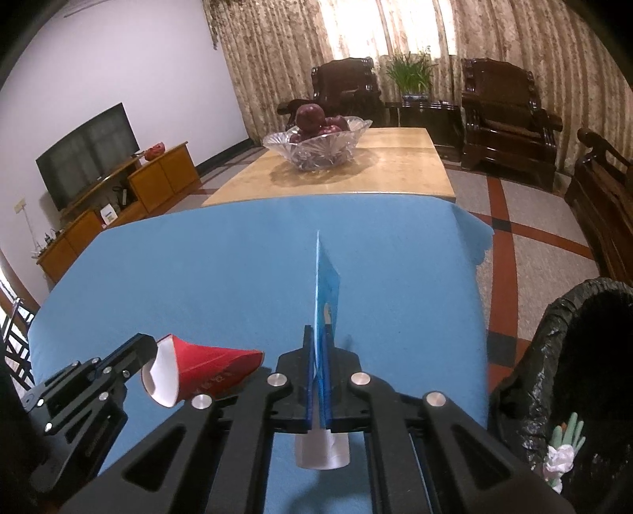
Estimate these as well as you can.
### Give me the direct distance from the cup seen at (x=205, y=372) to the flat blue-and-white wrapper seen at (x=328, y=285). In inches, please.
About 4.1 inches.

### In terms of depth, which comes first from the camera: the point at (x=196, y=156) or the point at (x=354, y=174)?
The point at (x=354, y=174).

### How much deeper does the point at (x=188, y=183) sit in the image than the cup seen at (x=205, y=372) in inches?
About 88.5 inches.

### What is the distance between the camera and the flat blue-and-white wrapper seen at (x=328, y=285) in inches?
About 5.8 inches.

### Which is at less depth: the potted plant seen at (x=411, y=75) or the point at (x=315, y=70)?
The potted plant seen at (x=411, y=75).

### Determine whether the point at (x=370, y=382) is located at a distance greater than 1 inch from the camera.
Yes.

